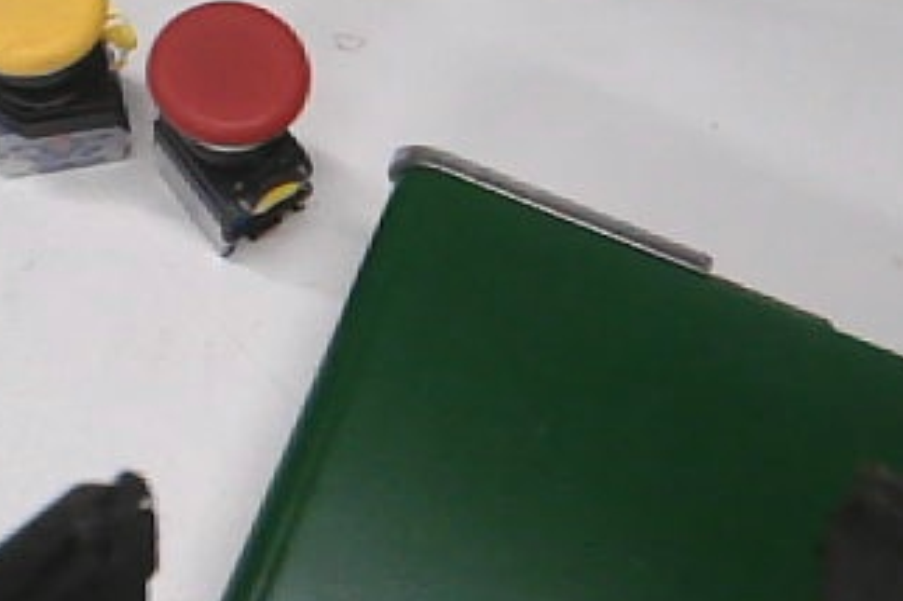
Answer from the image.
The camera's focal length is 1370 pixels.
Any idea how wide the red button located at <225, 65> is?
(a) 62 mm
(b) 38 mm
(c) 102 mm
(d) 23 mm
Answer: (b) 38 mm
